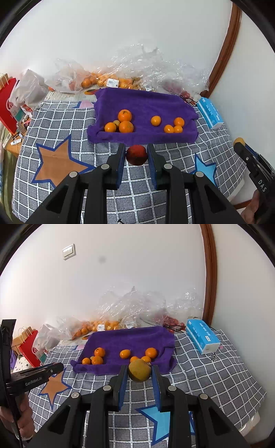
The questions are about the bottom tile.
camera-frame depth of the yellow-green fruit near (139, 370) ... 11.2cm
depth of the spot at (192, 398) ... 6.5cm
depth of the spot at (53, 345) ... 56.5cm
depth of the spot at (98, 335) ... 48.4cm
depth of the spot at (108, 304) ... 51.0cm
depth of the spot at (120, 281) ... 49.7cm
